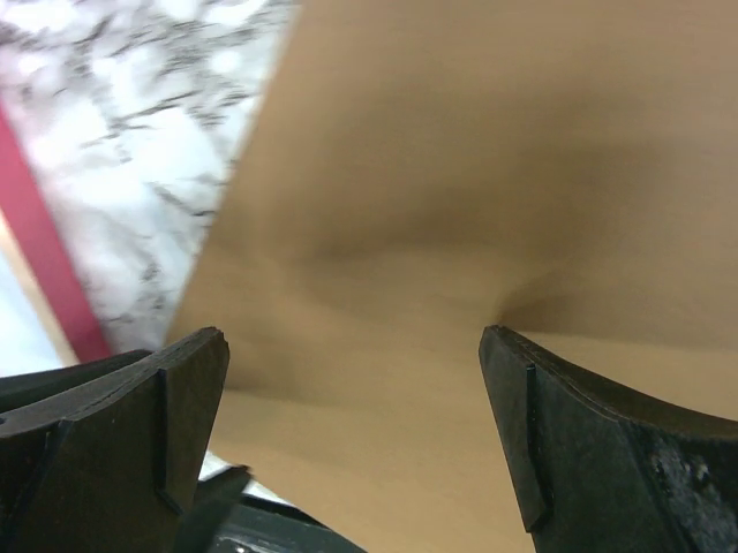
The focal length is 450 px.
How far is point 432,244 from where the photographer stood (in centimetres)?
15.2

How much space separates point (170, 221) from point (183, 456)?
0.107m

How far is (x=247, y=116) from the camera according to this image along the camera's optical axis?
14.7 centimetres

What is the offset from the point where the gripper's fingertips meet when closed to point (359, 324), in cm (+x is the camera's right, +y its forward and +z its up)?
(0.1, 3.7, 0.1)

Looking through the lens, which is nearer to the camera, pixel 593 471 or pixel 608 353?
pixel 593 471

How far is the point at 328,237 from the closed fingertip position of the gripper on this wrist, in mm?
40

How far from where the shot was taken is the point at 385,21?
11.7 centimetres

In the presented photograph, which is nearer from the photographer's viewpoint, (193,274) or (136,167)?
(136,167)

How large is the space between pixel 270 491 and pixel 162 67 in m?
0.276

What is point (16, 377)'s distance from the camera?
21.3cm

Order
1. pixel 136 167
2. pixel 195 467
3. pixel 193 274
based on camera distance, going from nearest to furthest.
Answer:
pixel 195 467, pixel 136 167, pixel 193 274

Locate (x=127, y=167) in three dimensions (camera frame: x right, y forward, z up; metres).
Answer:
(-0.097, 0.177, 0.044)

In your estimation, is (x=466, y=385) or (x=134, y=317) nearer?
(x=466, y=385)

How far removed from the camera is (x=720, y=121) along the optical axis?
106 mm

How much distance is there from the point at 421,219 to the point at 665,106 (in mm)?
71

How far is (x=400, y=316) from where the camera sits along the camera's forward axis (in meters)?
0.176

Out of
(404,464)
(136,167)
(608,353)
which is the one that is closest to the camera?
(608,353)

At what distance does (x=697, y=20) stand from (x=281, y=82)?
105 millimetres

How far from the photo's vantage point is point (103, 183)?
0.615ft

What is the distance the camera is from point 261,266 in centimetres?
18.5

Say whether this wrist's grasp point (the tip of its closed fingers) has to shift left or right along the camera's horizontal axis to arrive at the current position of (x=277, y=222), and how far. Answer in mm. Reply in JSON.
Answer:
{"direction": "left", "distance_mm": 29}

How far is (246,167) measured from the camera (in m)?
0.159

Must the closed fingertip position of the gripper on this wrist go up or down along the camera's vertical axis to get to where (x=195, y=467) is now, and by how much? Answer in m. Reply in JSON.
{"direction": "down", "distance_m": 0.032}

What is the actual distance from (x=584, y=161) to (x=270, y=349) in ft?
0.513

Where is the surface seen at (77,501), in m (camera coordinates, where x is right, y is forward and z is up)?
(-0.049, 0.075, -0.037)

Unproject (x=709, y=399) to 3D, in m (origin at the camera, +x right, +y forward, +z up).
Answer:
(0.115, 0.152, -0.041)

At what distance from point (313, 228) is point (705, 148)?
0.387 ft
